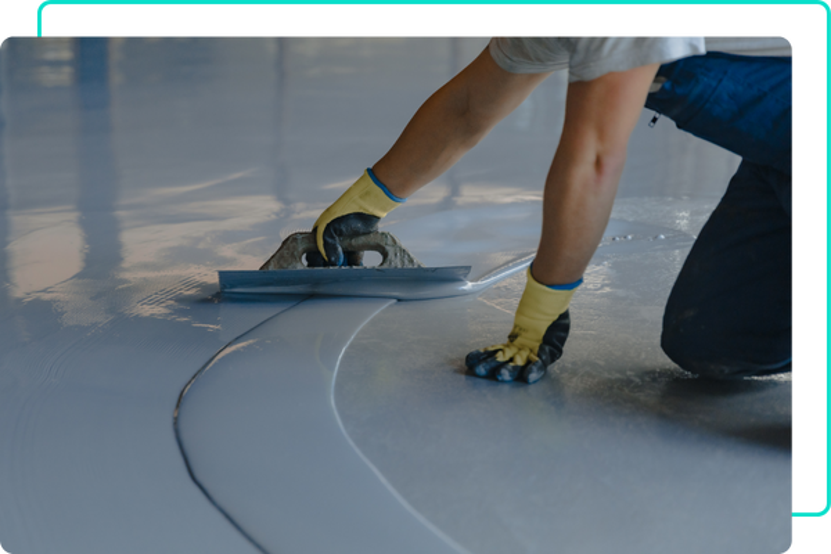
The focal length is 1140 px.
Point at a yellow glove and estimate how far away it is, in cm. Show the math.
Pixel: (528, 337)
Opposite edges: (495, 377), (579, 280)
Apparent span = √((579 - 495)² + (377 - 280)²) = 128 px
Physical span ≈ 21.8 cm
Distance from the camera = focal length × physical span / apparent span = 1140 × 21.8 / 128 = 194.2 cm
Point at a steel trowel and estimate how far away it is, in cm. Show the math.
Pixel: (338, 279)
Opposite edges: (219, 273), (468, 267)
Apparent span = √((468 - 219)² + (273 - 267)²) = 249 px
Physical span ≈ 50.1 cm
Distance from the camera = focal length × physical span / apparent span = 1140 × 50.1 / 249 = 229.4 cm
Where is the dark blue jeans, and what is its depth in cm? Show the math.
Pixel: (741, 225)
Opposite edges: (736, 56), (736, 377)
Apparent span = 377 - 56 = 321 px
Physical span ≈ 52.7 cm
Distance from the camera = focal length × physical span / apparent span = 1140 × 52.7 / 321 = 187.2 cm
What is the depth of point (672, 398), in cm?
185.6
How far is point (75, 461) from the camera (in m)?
1.632
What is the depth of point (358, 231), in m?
2.320
